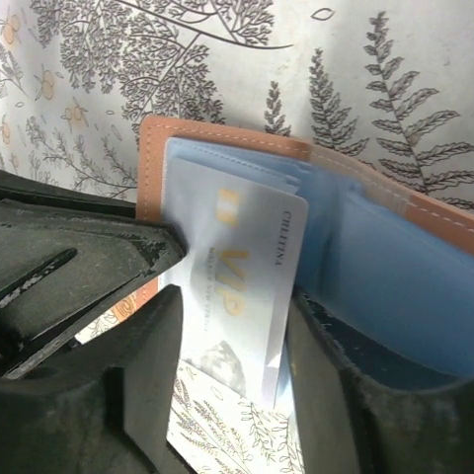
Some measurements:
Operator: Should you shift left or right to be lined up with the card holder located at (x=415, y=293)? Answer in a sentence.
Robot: It's right for the card holder located at (x=415, y=293).
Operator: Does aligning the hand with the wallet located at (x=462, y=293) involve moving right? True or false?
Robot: True.
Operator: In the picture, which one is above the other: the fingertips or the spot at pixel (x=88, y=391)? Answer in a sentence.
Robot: In the picture, the fingertips are above the spot at pixel (x=88, y=391).
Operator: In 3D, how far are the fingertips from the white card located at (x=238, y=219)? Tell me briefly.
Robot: About 2.9 cm straight-line.
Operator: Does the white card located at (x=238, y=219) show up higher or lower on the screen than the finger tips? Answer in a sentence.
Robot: In the camera image, the white card located at (x=238, y=219) appears higher than the finger tips.
